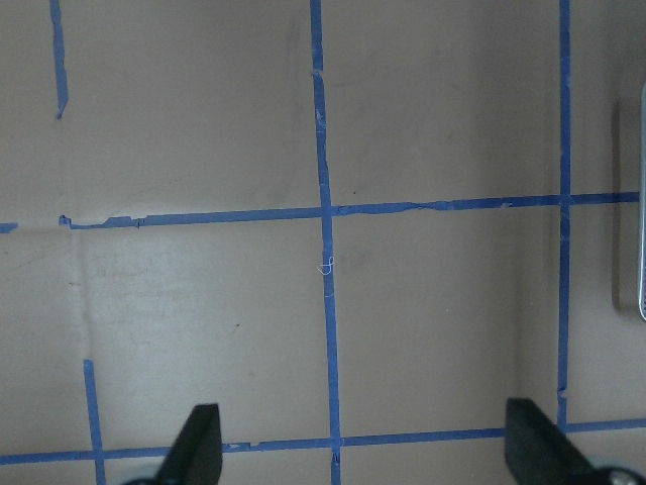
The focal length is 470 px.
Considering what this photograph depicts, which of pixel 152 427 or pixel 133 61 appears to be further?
pixel 152 427

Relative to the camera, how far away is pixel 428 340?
0.48 m

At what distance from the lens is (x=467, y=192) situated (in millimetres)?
461

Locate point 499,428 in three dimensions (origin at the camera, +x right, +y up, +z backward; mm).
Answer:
(179, -199, -489)

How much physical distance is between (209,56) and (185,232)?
17.0 centimetres

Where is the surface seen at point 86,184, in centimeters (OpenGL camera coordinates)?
(-23.4, 5.4, -45.0)

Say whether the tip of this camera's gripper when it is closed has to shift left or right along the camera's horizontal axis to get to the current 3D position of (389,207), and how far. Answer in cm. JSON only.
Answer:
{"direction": "right", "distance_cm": 4.9}

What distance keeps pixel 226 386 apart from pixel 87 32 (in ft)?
1.20

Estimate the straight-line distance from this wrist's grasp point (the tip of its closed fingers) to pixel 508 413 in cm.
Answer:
4.8

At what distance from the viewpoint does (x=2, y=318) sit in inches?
18.21

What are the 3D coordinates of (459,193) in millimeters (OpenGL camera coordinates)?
(129, 46, -461)

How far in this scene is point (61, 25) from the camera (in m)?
0.43

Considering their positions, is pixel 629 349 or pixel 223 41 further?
pixel 629 349

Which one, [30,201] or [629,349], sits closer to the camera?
[30,201]

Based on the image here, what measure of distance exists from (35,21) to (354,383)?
1.525 ft

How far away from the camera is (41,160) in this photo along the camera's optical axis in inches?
17.59

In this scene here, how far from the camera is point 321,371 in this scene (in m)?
0.48

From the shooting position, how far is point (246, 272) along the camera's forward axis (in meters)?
0.46

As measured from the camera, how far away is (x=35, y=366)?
1.538ft

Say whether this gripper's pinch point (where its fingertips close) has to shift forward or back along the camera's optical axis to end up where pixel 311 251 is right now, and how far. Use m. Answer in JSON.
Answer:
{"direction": "forward", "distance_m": 0.304}

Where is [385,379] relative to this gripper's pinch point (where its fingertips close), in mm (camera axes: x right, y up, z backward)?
(47, -84, -321)

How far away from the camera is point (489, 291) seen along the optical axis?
47.3cm

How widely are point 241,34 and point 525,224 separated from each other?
33.1 centimetres

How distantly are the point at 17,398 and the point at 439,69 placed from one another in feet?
1.75

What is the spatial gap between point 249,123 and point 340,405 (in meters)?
0.30
